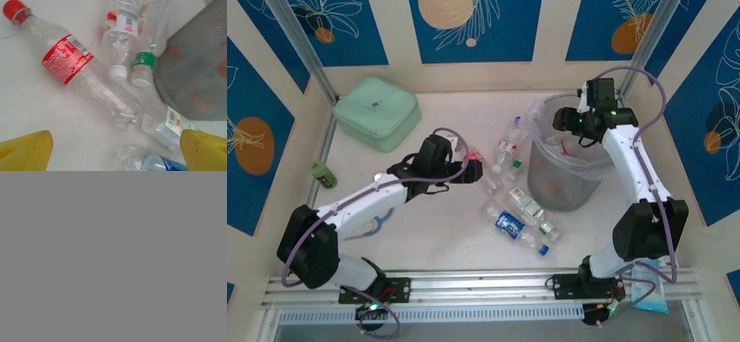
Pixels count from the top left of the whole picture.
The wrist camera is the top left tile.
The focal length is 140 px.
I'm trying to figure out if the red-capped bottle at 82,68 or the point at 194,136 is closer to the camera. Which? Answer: the point at 194,136
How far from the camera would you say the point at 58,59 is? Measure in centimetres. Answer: 18 cm
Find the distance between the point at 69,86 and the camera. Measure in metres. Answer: 0.20 m
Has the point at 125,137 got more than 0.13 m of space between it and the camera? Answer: yes
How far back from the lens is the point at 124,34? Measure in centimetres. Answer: 24 cm
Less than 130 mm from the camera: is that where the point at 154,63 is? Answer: no
